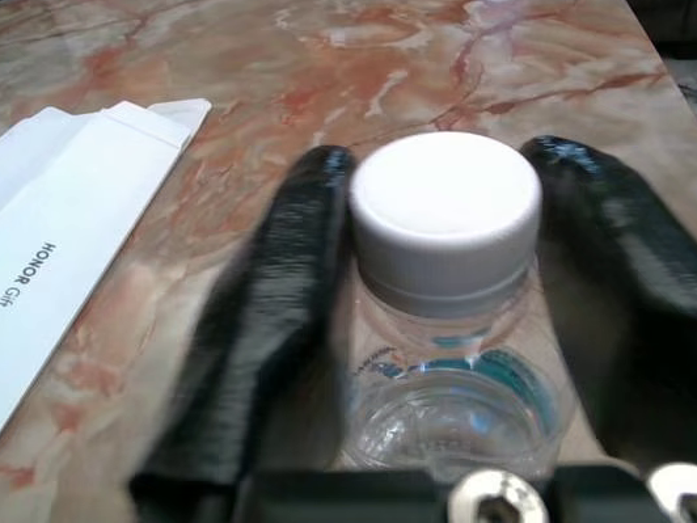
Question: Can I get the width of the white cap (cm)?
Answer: 2.6

